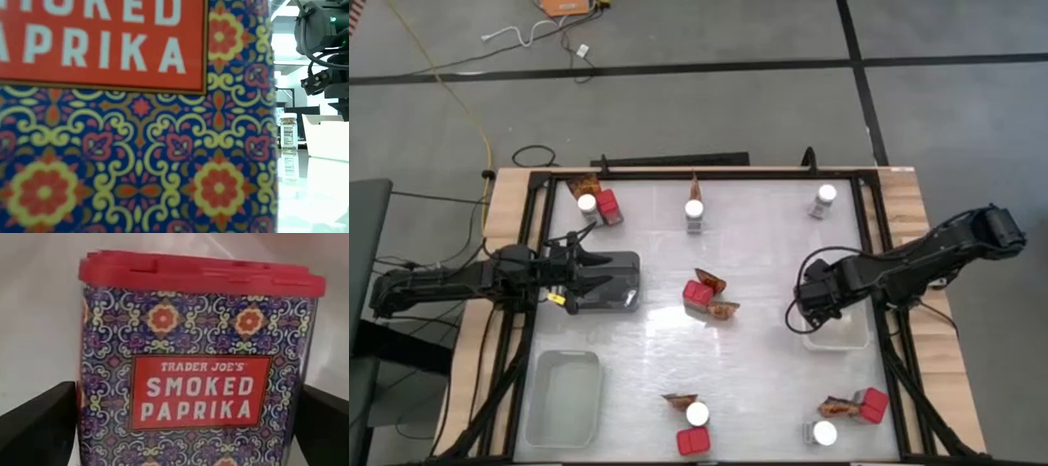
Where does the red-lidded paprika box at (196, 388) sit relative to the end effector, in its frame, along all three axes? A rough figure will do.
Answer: 0 centimeters right / 1 centimeter up / 2 centimeters back.
